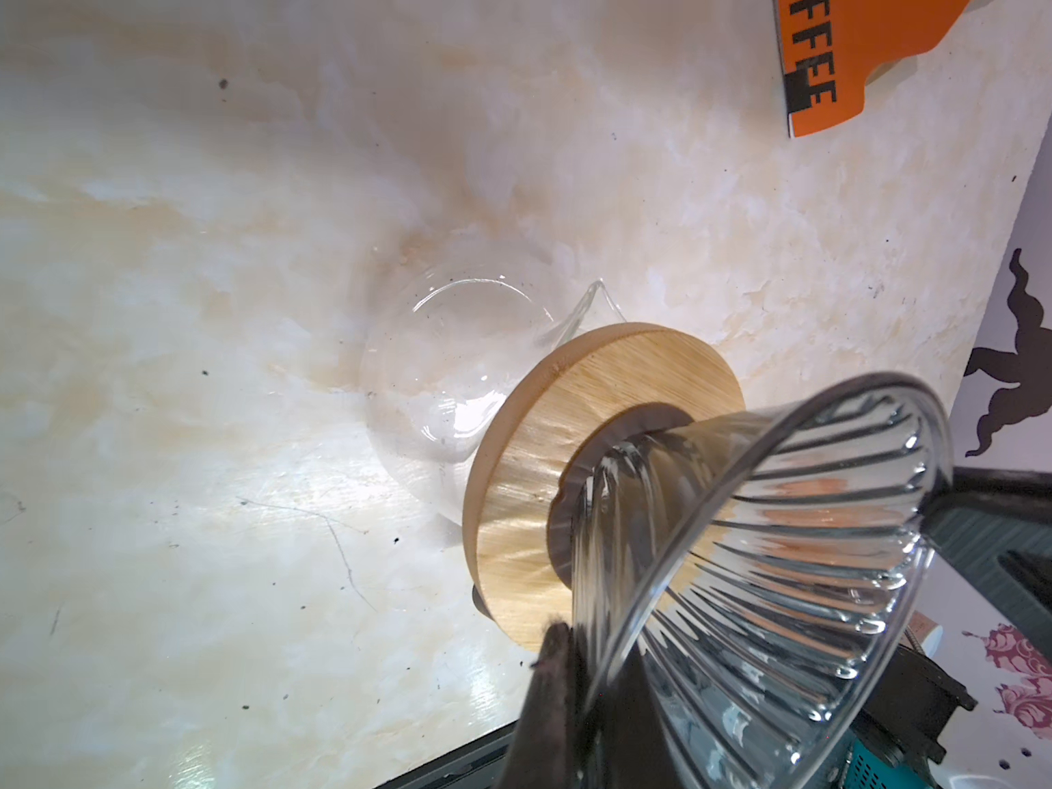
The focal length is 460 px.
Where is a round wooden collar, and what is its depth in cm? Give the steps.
Location: (557, 455)
Edge pixels: (473, 583), (684, 333)
Size in the image = sqrt((684 - 473)**2 + (583 - 333)**2) = 327 px
Real size ~ 8.5 cm
Distance from the camera = focal length * real size / size in the image = 460 * 8.5 / 327 = 12.0 cm
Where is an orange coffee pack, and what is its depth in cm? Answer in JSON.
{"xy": [841, 63], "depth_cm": 25.3}
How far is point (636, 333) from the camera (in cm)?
12.3
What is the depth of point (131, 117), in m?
0.145
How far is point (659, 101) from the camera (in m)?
0.241
